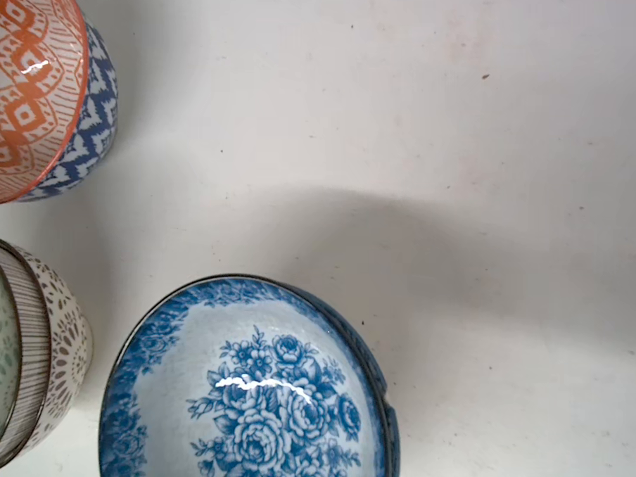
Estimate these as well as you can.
Q: Can you tell me whether the spot at pixel [450, 90] or the spot at pixel [124, 411] is closer to the camera?
A: the spot at pixel [124, 411]
Q: Say the depth of the spot at pixel [616, 326]. A rough figure will do.
A: 19 centimeters
Q: What's the camera's distance to the blue floral bowl seen at [247, 440]? A rough figure will do.
A: 21 centimeters
Q: How much distance separates the camera from the spot at pixel [565, 318]? A rough figure will do.
A: 20 centimeters
Q: How far is the spot at pixel [539, 262] from where the picture was taken? A rough figure will do.
A: 21 centimeters
Q: Guess how far the spot at pixel [124, 449] is from the lens. A rough figure will do.
A: 19 centimeters
Q: Can you tell if the spot at pixel [194, 350] is more than 35 centimeters away from the camera?
A: no
